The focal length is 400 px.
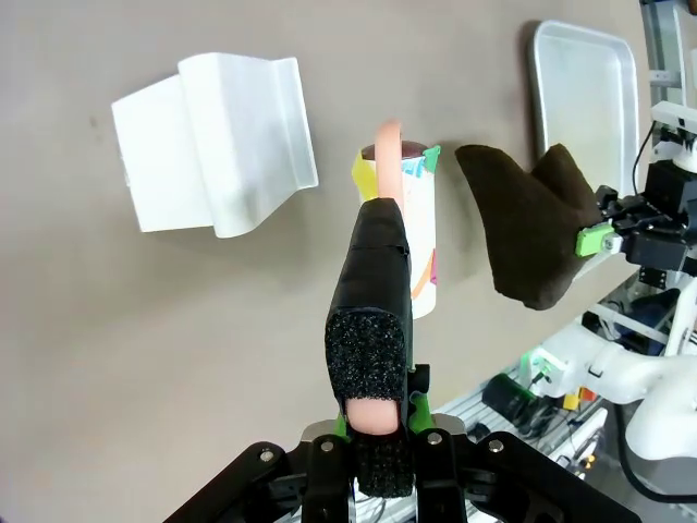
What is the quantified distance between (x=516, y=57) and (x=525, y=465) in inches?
17.72

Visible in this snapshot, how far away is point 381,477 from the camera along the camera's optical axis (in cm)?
10.4

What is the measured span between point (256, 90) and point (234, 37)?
0.070m

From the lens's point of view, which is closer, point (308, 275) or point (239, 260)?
point (239, 260)

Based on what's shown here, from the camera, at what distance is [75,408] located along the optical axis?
285mm

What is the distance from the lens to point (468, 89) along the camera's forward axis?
0.373m

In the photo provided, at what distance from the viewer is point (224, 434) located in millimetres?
364

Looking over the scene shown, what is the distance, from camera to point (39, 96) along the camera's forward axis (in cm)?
20.7

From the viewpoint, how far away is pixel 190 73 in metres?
0.187

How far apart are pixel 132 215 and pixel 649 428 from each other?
82.9cm

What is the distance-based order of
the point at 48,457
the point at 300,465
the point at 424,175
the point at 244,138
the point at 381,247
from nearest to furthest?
1. the point at 300,465
2. the point at 381,247
3. the point at 424,175
4. the point at 244,138
5. the point at 48,457

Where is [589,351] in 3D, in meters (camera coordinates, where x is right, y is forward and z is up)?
(0.513, 0.721, -0.178)

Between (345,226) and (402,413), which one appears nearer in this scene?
(402,413)

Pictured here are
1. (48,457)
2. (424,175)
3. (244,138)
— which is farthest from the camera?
(48,457)

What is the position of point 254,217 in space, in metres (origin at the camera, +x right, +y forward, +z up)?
(-0.057, 0.233, 0.030)

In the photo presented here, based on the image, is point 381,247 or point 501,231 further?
point 501,231

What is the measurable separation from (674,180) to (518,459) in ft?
1.113

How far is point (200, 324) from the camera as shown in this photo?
1.055ft

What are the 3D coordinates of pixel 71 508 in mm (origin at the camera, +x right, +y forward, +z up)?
(-308, 302, -268)

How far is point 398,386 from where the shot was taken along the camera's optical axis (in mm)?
93

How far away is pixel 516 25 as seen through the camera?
1.235 ft

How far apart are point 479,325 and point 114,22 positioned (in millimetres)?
505

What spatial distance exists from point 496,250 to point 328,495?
1.075 ft
